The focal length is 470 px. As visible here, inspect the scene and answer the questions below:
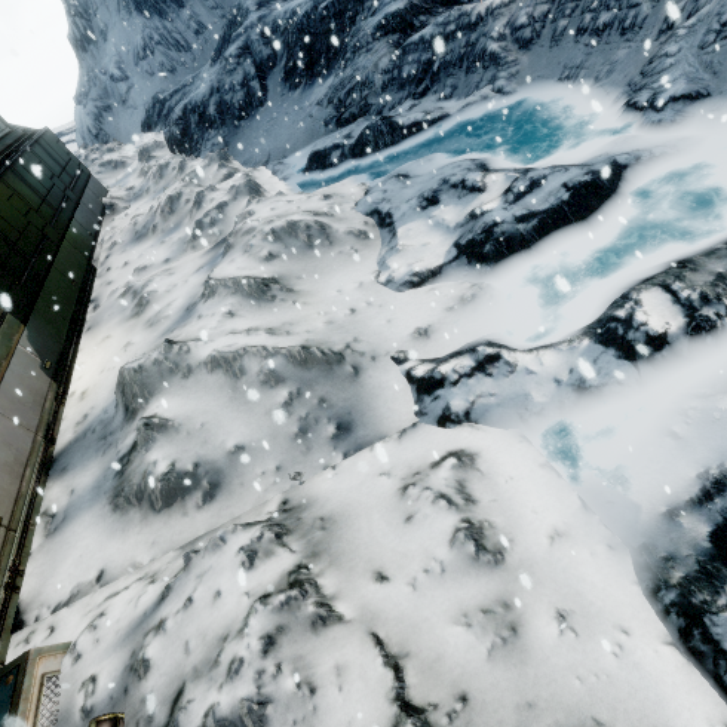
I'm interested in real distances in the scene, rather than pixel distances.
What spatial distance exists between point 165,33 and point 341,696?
34.9 m

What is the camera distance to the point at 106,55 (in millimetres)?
30830

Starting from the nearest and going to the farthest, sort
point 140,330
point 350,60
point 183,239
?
point 140,330
point 183,239
point 350,60

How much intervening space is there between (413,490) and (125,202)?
17091 millimetres

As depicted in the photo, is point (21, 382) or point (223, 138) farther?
point (223, 138)

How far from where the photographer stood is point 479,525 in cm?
407

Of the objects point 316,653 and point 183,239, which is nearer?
point 316,653

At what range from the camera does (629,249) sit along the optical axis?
618cm

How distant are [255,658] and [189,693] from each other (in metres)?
0.59

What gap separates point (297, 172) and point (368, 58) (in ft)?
12.8

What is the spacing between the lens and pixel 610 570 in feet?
12.1

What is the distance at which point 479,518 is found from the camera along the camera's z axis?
415 centimetres

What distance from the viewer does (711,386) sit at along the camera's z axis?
4341 millimetres

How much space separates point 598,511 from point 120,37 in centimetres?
3689

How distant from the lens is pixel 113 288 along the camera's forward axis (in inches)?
459

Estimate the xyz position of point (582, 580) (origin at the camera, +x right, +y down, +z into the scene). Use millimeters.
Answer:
(1752, 1730, 3656)

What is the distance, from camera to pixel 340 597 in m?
3.82

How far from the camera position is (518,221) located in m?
6.83

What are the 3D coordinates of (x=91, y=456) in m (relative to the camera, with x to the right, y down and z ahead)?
(-3.84, 1.32, 6.94)

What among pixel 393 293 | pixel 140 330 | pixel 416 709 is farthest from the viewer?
pixel 140 330

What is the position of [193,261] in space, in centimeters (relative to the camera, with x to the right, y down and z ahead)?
(-371, -224, 1077)

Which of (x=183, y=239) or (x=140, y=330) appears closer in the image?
(x=140, y=330)

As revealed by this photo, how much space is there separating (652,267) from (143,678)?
662 cm
